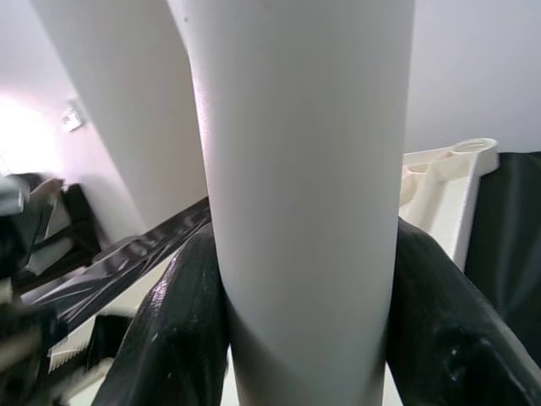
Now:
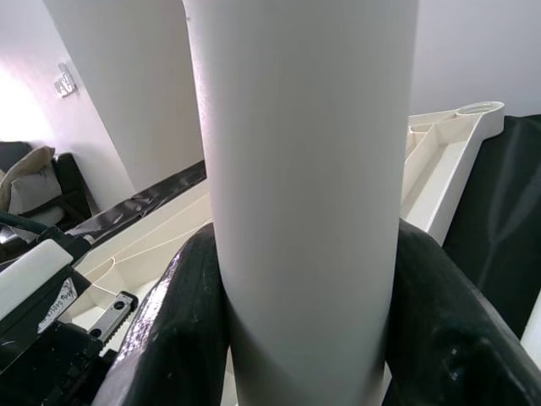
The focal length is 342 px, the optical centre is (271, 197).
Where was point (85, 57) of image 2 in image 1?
[93, 94]
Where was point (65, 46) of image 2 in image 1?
[73, 84]
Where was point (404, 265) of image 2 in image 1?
on the gripper
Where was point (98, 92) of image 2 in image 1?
[105, 126]
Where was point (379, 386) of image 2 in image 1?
on the gripper
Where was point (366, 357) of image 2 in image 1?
on the gripper
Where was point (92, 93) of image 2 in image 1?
[99, 127]
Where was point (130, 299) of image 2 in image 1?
hidden
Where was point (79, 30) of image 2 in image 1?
[87, 67]
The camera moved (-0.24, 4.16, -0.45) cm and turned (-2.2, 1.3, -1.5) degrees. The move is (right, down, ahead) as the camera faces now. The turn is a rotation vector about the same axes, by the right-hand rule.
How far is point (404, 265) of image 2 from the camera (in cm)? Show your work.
Same point in image 1: it moves with the camera, so can't triangulate
Depth ≈ 6.4 cm
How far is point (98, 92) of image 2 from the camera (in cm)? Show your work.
Same point in image 1: (105, 126)
Lens distortion: small
Without the rotation = (105, 126) rotated by (2.2, -1.3, 1.5) degrees = (96, 107)
Parallax in y = 107 - 92 = 15 px
Pixels from centre = 107 - 197 = -90 px
Depth = (focal length × move down - pixels from centre × move ahead) / parallax = (342 × 4.16 - (-90) × (-0.45)) / 15 = (1422.72 - 40.5) / 15 = 1382.22 / 15 = 92.1 cm
